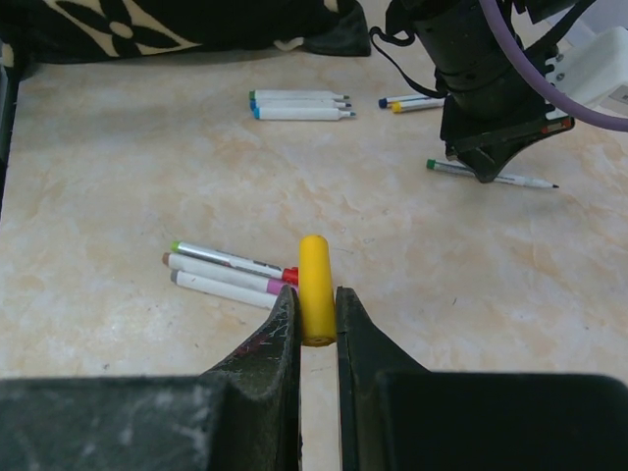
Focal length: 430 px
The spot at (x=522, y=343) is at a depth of 32.8 centimetres.
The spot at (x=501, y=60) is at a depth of 27.8 centimetres.
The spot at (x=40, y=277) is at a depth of 35.8 centimetres.
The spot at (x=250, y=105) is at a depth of 47.1 centimetres.
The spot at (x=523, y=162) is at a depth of 44.1 centimetres.
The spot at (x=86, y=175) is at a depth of 42.0 centimetres.
